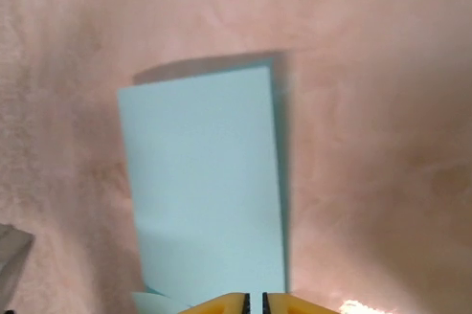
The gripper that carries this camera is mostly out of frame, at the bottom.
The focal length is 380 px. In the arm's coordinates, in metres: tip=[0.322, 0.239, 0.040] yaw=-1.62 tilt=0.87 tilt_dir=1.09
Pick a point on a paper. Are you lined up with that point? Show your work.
Paper: at (207, 173)
Going straight down, the gripper lands at: (327, 277)
Offset right in the picture ~ -0.055 m
Offset up in the picture ~ 0.026 m
Picture right, in the arm's axes = (cos(yaw), sin(yaw)) = (cos(-1.62), sin(-1.62)) = (-0.049, -0.999)
Picture up, in the arm's axes = (-sin(yaw), cos(yaw)) = (0.999, -0.049)
Move = offset right * picture right + offset up * picture up = -0.055 * (-0.049, -0.999) + 0.026 * (0.999, -0.049) = (0.029, 0.054) m
Target = tip + move = (0.322, 0.239) + (0.029, 0.054) = (0.351, 0.293) m
Length of the move = sqrt(0.029**2 + 0.054**2) = 0.061 m
Lined up (within 0.02 m)? 0.061 >= 0.02, so no
